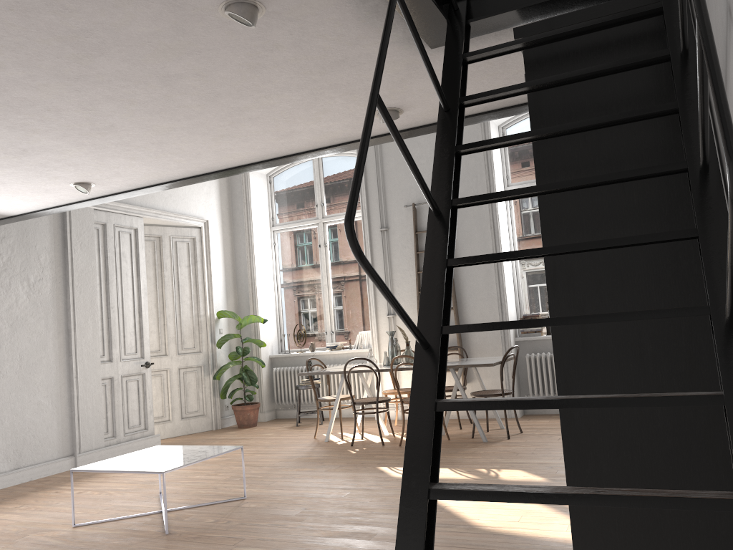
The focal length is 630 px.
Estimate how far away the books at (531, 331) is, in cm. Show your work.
Edges: (520, 331), (543, 330)
Physical span ≈ 28.9 cm
Span in pixels = √((543 - 520)² + (331 - 330)²) = 23 px
Depth = focal length × physical span / span in pixels = 630 × 28.9 / 23 = 791.6 cm
